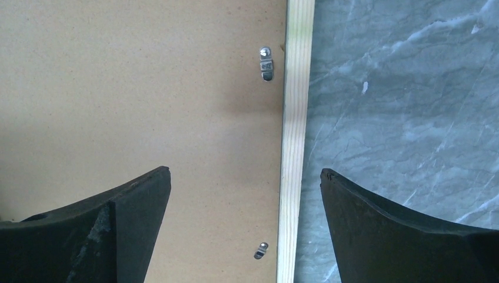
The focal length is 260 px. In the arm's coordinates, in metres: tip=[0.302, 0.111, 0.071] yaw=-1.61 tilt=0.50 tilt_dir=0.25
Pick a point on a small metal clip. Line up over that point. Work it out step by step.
Small metal clip: pixel (265, 54)
Where the gripper would land: (260, 133)
Offset right in the picture ≈ 0.004 m
Offset up in the picture ≈ 0.061 m
Picture right, in the arm's axes = (cos(yaw), sin(yaw)) = (cos(-1.61), sin(-1.61)) = (-0.039, -0.999)
Picture up, in the arm's axes = (-sin(yaw), cos(yaw)) = (0.999, -0.039)
Move = offset right · picture right + offset up · picture up = 0.004 · (-0.039, -0.999) + 0.061 · (0.999, -0.039) = (0.061, -0.006) m
Target = tip + move = (0.302, 0.111) + (0.061, -0.006) = (0.363, 0.105) m
Distance to move = √(0.061² + (-0.006)²) = 0.061 m
Lined up before moving (within 0.02 m)? 0.061 ≥ 0.02, so no
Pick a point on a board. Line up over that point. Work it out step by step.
Board: pixel (136, 92)
Where the gripper would land: (260, 133)
Offset right in the picture ≈ -0.102 m
Offset up in the picture ≈ 0.031 m
Picture right, in the arm's axes = (cos(yaw), sin(yaw)) = (cos(-1.61), sin(-1.61)) = (-0.039, -0.999)
Picture up, in the arm's axes = (-sin(yaw), cos(yaw)) = (0.999, -0.039)
Move = offset right · picture right + offset up · picture up = -0.102 · (-0.039, -0.999) + 0.031 · (0.999, -0.039) = (0.035, 0.101) m
Target = tip + move = (0.302, 0.111) + (0.035, 0.101) = (0.337, 0.212) m
Distance to move = √(0.035² + 0.101²) = 0.107 m
Lined up before moving (within 0.02 m)? 0.107 ≥ 0.02, so no
